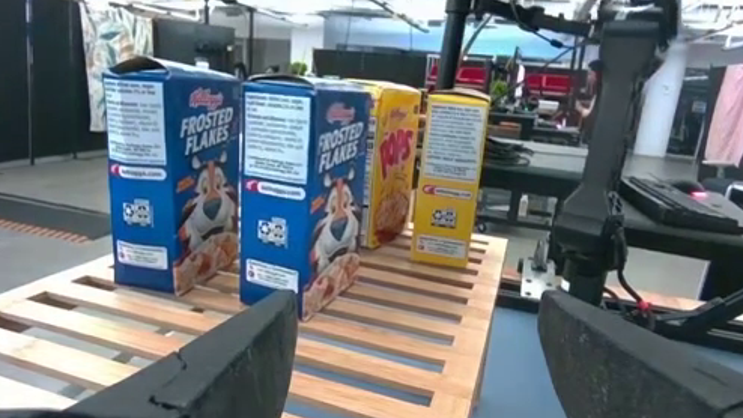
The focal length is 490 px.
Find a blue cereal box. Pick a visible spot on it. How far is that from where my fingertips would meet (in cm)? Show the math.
Where the fingertips would meet: at (420, 311), depth: about 11.0 cm
Blue cereal box: at (172, 101), depth: about 24.6 cm
Forward = object depth - fingertip depth = 24.6 - 11.0 = 13.6 cm
Right of the fingertips: about -11.3 cm
Down from the fingertips: about -8.2 cm
Distance = sqrt(forward^2 + right^2 + down^2) = sqrt(13.6^2 + (-11.3)^2 + (-8.2)^2) = 19.5 cm
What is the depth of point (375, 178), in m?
0.36
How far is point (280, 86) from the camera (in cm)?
23.3
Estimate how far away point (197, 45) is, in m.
4.25
